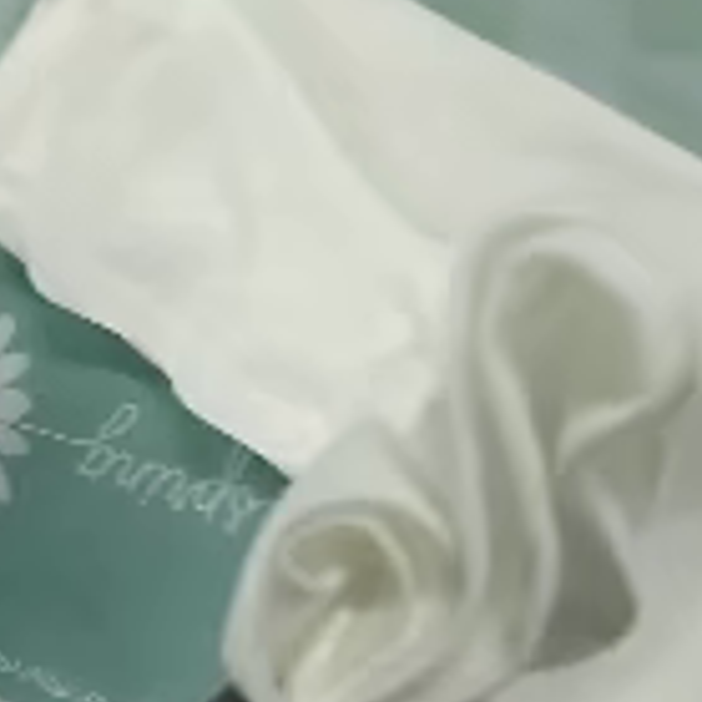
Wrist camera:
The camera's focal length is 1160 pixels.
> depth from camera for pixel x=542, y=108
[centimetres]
about 40.1 cm
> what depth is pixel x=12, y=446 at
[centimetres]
about 56.1 cm
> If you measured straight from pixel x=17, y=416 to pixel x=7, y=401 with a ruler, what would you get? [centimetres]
about 1.1 cm
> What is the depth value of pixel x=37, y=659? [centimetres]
about 53.6 cm
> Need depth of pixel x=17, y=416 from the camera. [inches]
about 21.8 in
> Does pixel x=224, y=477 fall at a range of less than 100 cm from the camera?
yes
